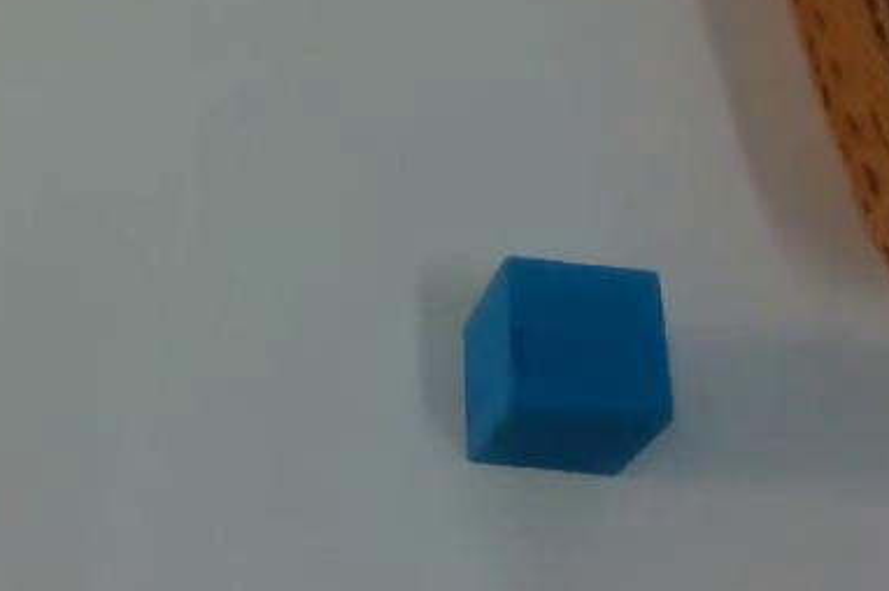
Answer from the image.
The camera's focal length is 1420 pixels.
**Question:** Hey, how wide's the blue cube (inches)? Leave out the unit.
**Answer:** 2.5

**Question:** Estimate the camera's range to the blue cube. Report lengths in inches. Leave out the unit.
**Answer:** 16.8

